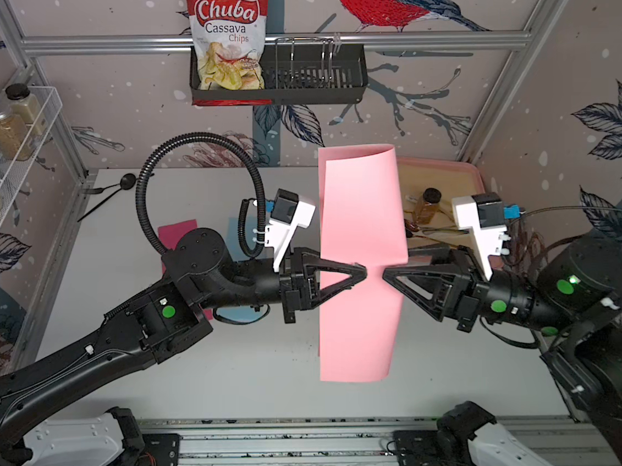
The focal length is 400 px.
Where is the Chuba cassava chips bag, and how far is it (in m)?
(227, 18), 0.833 m
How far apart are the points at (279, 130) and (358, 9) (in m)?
0.395
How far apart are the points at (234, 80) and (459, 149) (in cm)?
77.6
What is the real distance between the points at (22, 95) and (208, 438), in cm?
77.7
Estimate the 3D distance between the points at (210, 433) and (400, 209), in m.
0.605
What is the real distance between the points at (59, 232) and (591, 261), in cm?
116.8
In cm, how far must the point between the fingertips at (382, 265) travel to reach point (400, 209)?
7.9
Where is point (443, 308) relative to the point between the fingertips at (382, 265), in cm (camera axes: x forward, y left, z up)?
-4.9, -5.2, -4.0
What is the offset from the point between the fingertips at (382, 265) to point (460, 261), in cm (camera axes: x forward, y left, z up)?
-3.5, -7.8, 1.0
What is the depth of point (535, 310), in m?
0.434
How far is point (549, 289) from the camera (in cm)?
41.0
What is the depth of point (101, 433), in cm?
60.1
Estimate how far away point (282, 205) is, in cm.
45.7
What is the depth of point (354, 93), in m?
0.940
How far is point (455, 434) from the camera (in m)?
0.653
